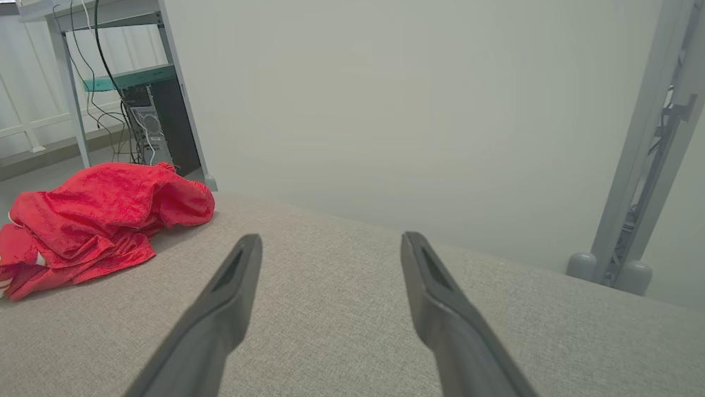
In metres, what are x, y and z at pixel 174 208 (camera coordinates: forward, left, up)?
(0.433, 0.232, -0.013)

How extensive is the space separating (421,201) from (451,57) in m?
0.270

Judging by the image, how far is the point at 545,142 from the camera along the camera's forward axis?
568mm

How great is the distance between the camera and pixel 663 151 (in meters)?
0.509

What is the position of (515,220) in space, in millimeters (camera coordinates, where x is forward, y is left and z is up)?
(639, -289, -41)

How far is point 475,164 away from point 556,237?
0.611 feet

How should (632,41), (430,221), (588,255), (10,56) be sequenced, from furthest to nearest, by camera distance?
(10,56)
(430,221)
(588,255)
(632,41)

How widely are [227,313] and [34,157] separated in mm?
2433

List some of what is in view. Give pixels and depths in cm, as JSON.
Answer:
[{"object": "garment", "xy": [95, 227], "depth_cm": 37.1}]

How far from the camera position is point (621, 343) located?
27.7cm

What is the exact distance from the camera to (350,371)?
0.251m

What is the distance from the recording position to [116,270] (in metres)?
0.376

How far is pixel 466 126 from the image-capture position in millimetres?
618

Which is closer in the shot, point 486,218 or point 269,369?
point 269,369

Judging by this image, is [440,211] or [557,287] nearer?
[557,287]

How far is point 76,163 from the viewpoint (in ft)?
5.979

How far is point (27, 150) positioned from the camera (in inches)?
70.99

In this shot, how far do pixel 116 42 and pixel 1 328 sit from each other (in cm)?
240.1
